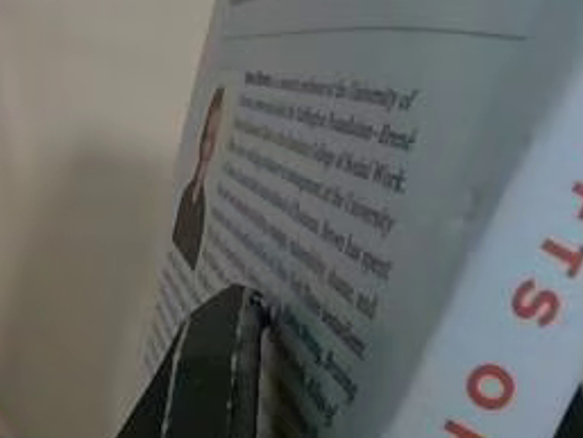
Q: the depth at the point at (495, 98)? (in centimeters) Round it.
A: 8
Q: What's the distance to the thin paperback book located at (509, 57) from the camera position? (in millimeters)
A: 76
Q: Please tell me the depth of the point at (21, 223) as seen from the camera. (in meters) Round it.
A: 0.39
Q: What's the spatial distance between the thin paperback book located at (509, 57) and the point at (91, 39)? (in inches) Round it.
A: 16
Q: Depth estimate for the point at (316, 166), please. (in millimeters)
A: 113
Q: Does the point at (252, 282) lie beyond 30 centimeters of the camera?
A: no
